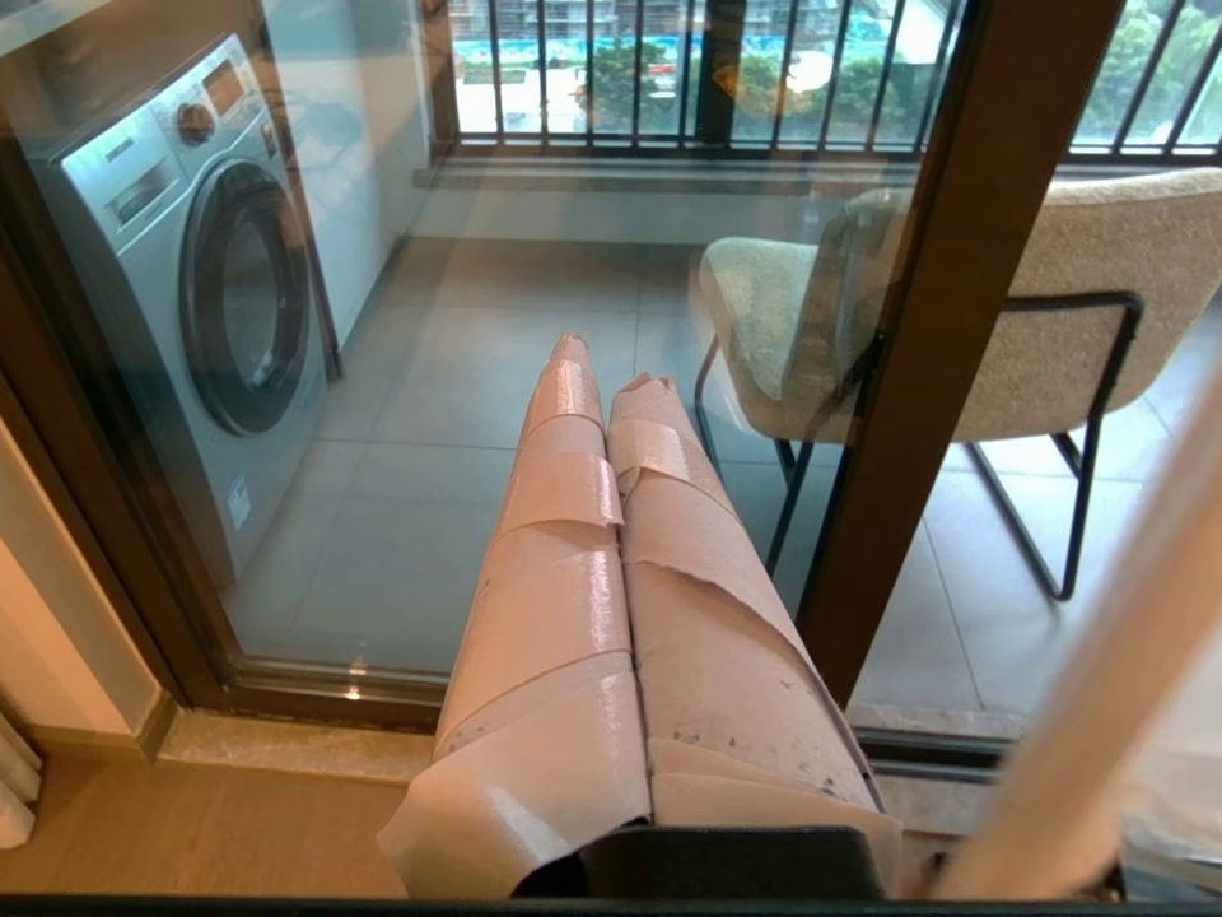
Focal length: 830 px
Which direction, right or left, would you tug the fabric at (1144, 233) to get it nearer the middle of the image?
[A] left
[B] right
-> A
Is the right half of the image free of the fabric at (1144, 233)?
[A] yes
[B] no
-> B
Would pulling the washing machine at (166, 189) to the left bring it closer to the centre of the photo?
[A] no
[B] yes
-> A
